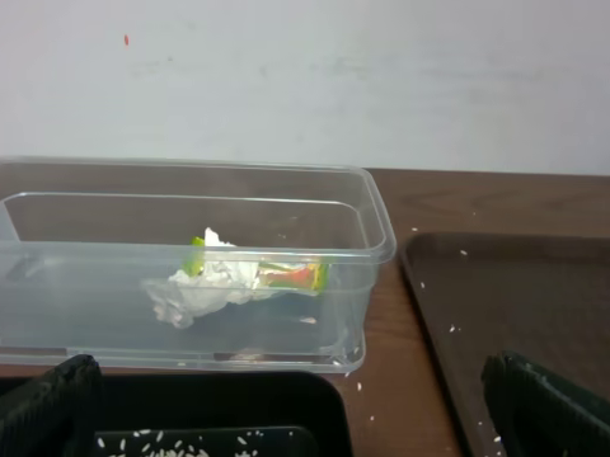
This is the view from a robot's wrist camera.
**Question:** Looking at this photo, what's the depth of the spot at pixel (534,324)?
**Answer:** Approximately 35.1 centimetres

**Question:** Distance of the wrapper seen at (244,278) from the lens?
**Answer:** Approximately 25.5 centimetres

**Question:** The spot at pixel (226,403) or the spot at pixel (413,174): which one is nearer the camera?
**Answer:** The spot at pixel (226,403)

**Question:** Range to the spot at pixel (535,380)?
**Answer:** Approximately 7.9 centimetres

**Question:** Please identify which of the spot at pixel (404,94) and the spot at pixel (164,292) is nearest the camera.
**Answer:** The spot at pixel (164,292)

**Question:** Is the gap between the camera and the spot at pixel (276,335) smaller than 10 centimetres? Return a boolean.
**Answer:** False

